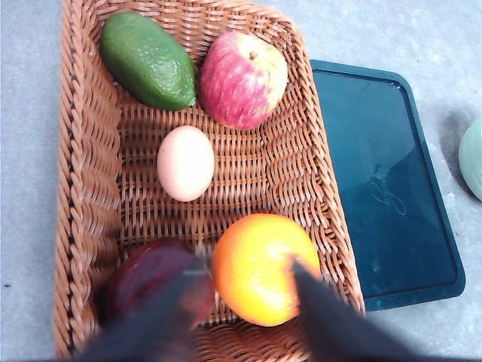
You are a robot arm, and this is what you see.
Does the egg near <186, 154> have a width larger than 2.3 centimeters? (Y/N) Y
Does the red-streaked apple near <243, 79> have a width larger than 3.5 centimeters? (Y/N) Y
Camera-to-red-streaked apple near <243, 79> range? 25.7 centimeters
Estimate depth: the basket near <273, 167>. 31.4 centimeters
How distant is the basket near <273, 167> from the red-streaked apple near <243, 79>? 9.0 centimeters
